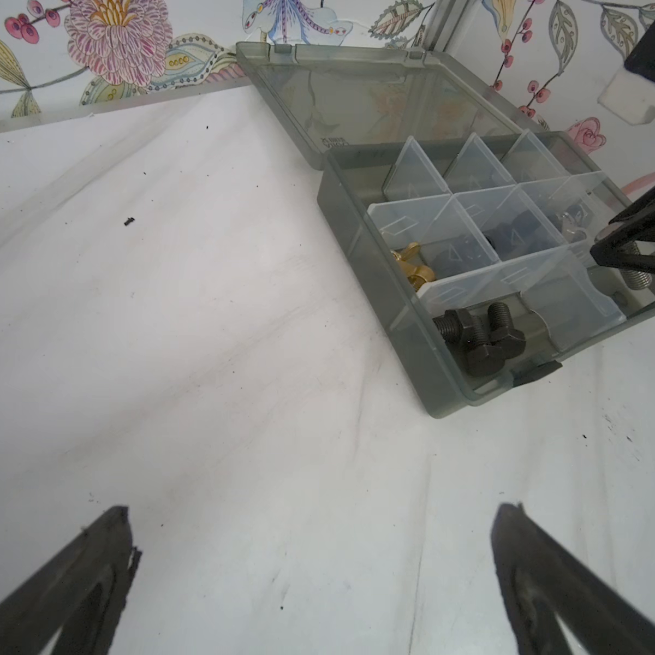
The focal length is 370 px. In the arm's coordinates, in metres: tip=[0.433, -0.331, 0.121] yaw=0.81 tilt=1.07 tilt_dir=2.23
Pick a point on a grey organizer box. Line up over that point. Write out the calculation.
Grey organizer box: at (502, 201)
Spot straight below the gripper: (258, 549)
Error right in the image ≈ 0.176 m
Error up in the image ≈ 0.231 m
Image right, in the arm's axes = (cos(yaw), sin(yaw)) = (cos(0.81), sin(0.81)) = (0.689, 0.724)
Image up, in the arm's axes = (-sin(yaw), cos(yaw)) = (-0.724, 0.689)
Move = error right × image right + error up × image up = 0.176 × (0.689, 0.724) + 0.231 × (-0.724, 0.689) = (-0.046, 0.287) m
New position = tip + move = (0.433, -0.331) + (-0.046, 0.287) = (0.387, -0.044) m
Distance to move = √((-0.046)² + 0.287²) = 0.291 m
Already lined up (within 0.02 m)? 0.291 ≥ 0.02, so no
